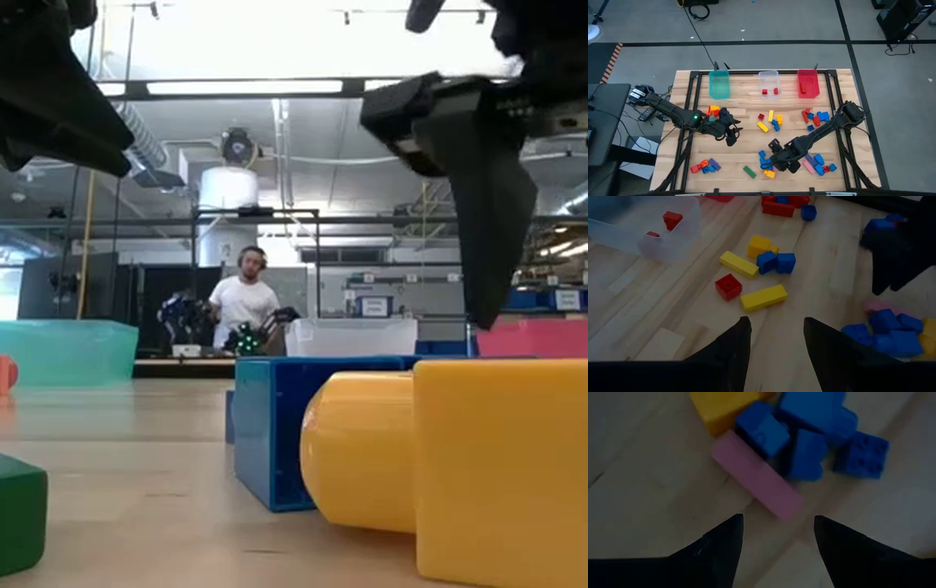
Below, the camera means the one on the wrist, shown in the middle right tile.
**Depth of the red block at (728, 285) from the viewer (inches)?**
11.1

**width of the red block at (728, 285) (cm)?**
3.7

